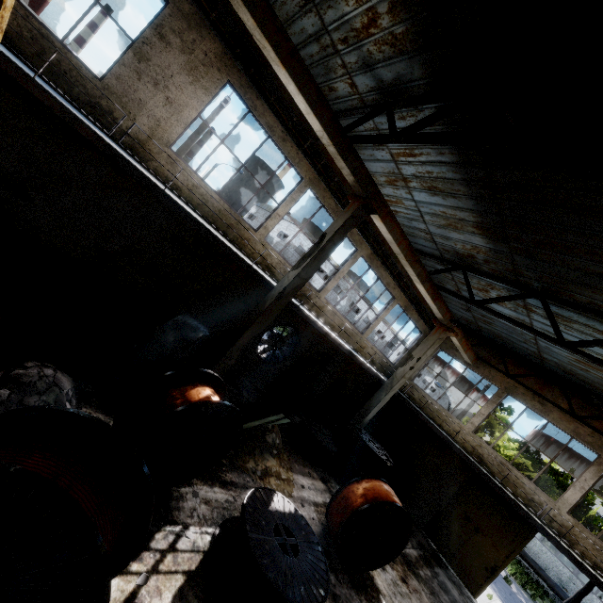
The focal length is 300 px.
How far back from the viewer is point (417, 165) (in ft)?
29.5

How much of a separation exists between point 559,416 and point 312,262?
13.3 m

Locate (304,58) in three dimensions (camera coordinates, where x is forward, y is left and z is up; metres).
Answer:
(8.71, -0.10, 7.01)

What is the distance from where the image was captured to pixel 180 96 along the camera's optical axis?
331 inches

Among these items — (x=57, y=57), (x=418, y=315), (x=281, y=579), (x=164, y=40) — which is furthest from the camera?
(x=418, y=315)

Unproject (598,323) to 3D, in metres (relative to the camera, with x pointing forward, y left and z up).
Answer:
(8.98, -8.86, -0.66)

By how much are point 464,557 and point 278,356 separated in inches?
458

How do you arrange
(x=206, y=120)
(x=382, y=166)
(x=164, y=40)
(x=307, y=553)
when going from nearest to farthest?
(x=307, y=553) < (x=164, y=40) < (x=382, y=166) < (x=206, y=120)

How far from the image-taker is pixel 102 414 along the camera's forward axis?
19.5ft

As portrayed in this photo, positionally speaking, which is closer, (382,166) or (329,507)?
(329,507)

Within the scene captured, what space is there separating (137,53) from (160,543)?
35.1 ft

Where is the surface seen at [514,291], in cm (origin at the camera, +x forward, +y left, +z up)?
(1085, -768, 36)

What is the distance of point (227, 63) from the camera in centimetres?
858

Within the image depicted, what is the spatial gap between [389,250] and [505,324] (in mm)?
6195

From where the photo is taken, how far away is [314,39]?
308 inches

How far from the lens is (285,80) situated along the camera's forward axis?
6.92 meters

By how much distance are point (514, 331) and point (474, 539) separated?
9.18 metres

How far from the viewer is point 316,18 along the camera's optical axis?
7.24 m

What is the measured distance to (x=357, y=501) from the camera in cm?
764

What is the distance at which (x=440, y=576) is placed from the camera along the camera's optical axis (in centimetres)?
1144

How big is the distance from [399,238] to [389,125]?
12.8 feet

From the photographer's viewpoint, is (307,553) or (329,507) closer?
(307,553)

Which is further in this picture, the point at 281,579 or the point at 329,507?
the point at 329,507
